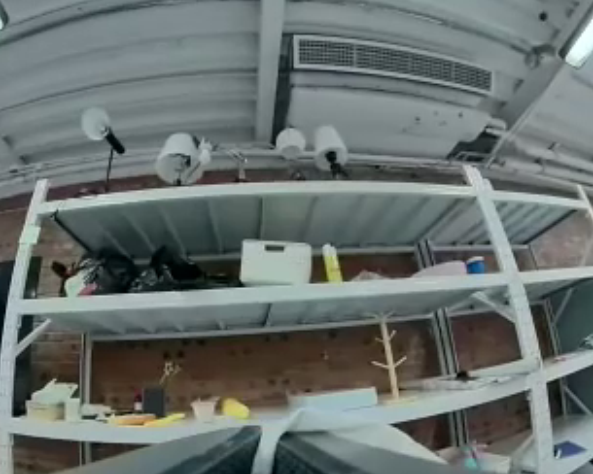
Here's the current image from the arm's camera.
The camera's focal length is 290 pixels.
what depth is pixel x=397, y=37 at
161 cm.
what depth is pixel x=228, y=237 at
143 cm.
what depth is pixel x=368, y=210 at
136 cm.
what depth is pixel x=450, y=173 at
220 cm.
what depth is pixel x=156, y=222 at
120 cm.
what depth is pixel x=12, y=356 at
67 cm.
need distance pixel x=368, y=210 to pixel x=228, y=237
68 cm.
